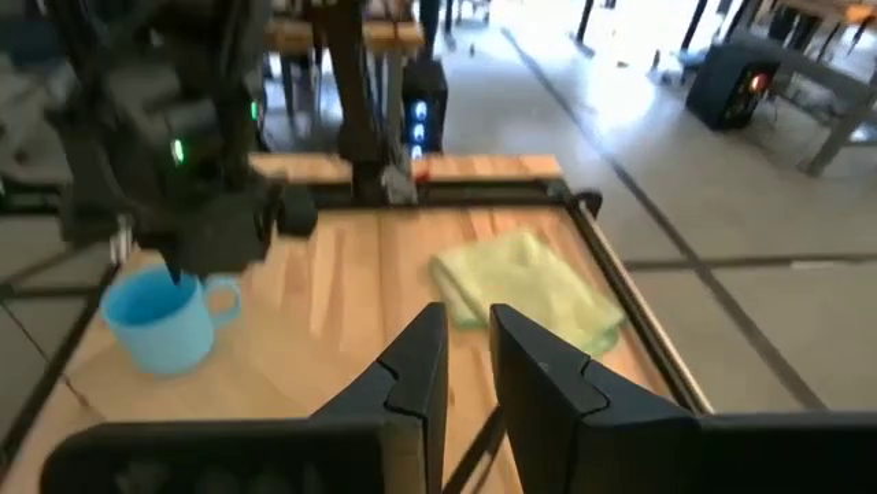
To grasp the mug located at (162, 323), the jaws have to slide left.
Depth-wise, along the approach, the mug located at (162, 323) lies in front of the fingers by 26.5 centimeters.
